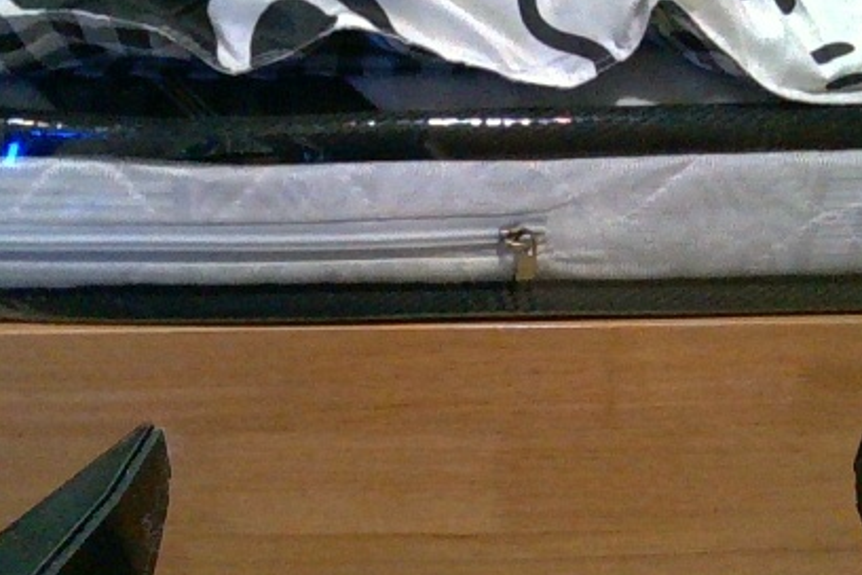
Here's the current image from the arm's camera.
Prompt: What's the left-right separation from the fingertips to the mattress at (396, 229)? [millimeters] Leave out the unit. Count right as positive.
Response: -23

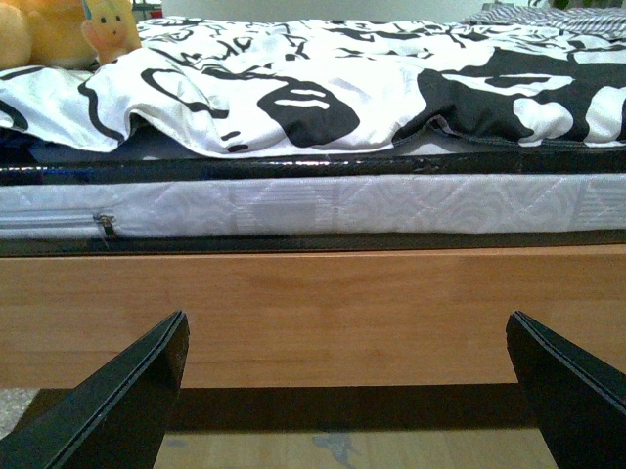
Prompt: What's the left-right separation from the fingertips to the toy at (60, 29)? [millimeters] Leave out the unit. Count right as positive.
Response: -234

